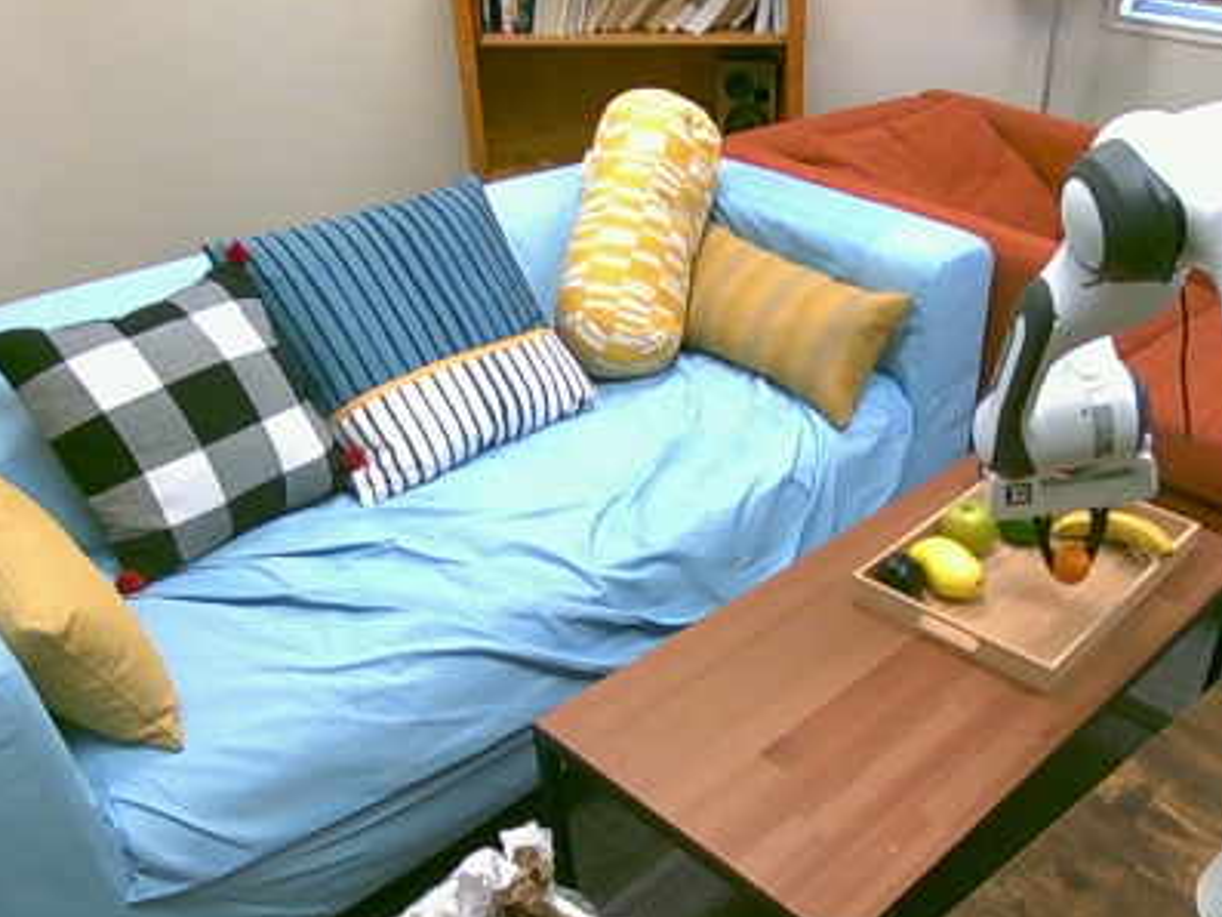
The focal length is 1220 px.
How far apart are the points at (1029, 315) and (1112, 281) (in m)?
0.100
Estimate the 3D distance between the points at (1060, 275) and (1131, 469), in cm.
37.3
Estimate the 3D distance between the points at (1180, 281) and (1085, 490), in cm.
40.2
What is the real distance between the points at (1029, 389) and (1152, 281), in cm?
16.4
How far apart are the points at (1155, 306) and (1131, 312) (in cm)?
2.2
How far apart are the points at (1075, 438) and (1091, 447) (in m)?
0.021
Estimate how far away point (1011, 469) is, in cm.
124.7
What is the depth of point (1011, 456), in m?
1.237
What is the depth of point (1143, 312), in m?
1.080
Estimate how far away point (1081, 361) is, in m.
1.267
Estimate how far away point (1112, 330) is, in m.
1.100
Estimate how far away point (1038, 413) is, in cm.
119.4
